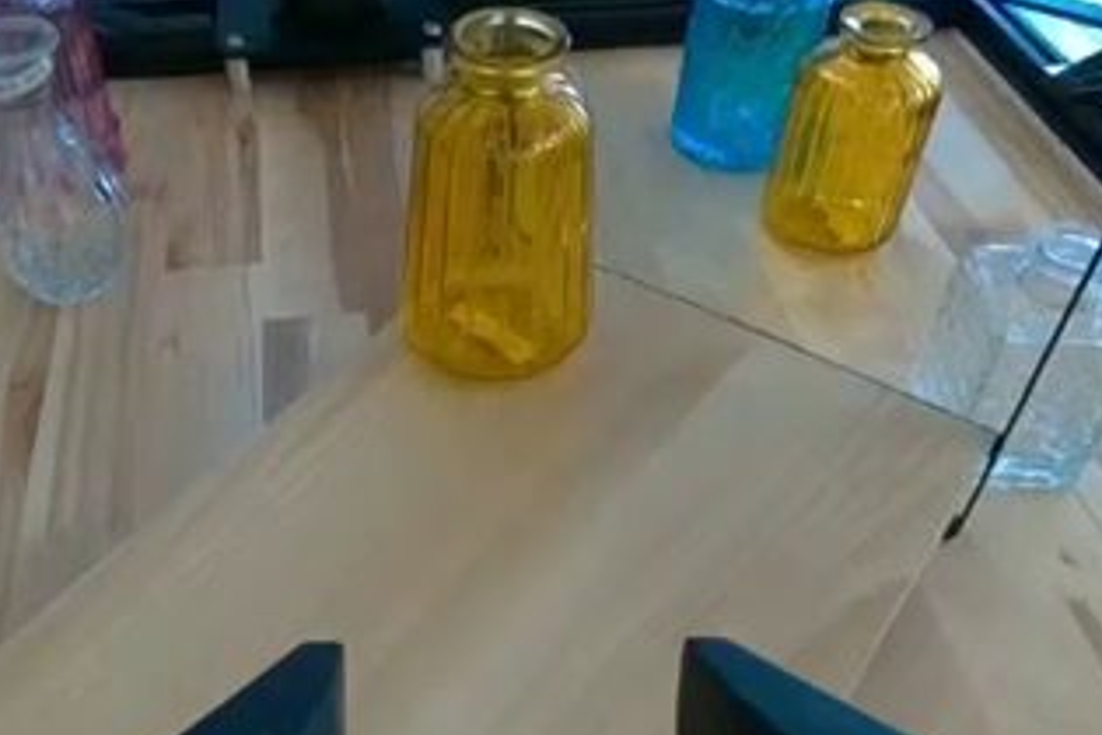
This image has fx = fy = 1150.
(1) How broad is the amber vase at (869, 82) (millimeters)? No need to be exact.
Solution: 57 millimeters
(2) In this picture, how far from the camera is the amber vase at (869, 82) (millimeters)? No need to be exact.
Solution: 465 millimeters
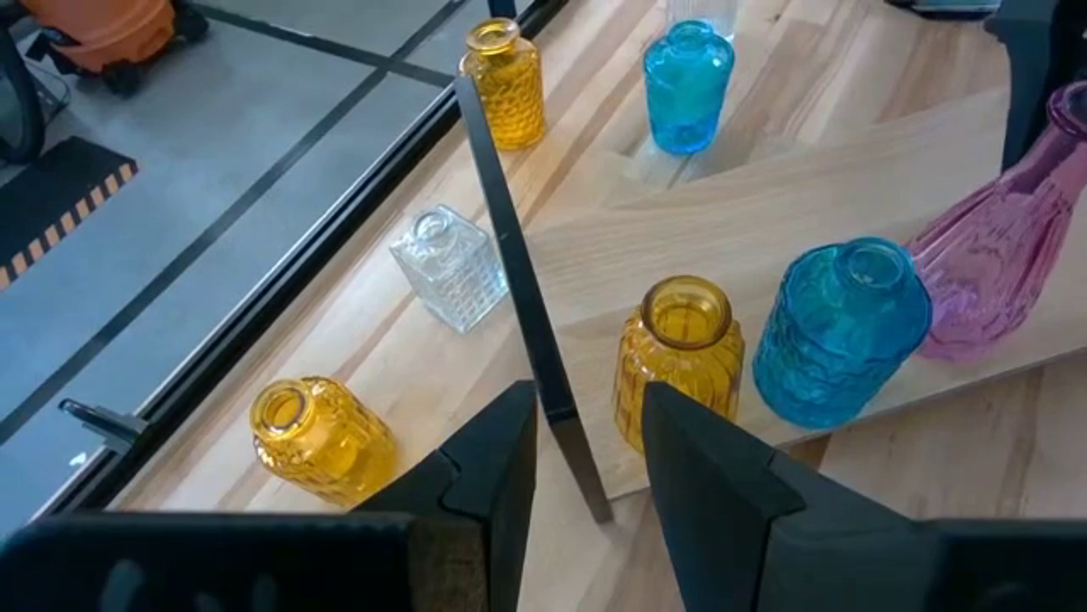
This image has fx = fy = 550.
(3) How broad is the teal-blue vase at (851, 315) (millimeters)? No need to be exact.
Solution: 62 millimeters
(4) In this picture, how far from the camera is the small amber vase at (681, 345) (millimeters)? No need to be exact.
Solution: 216 millimeters
